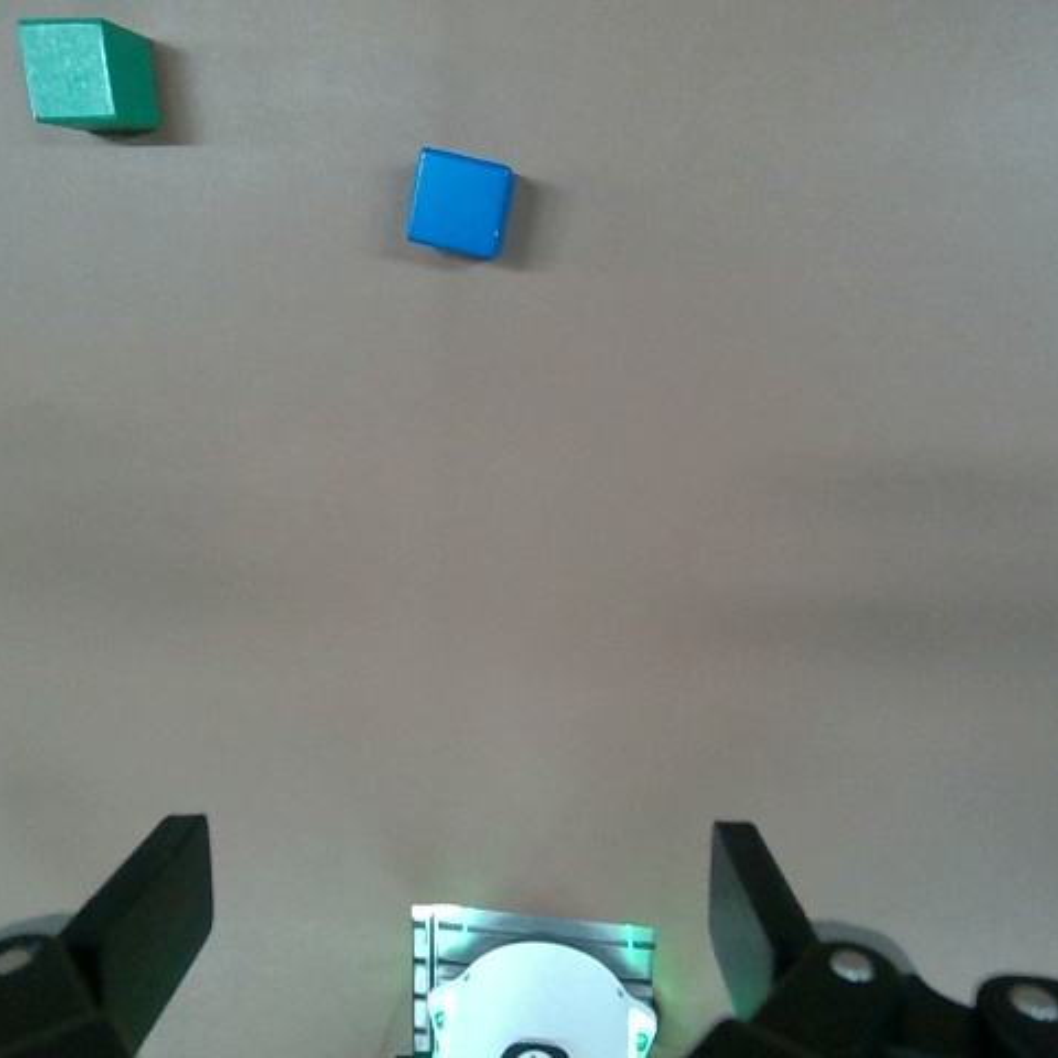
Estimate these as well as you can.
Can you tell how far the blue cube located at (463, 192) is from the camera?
Around 46.5 cm.
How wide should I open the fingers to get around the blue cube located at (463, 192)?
My estimate is 5.2 cm.
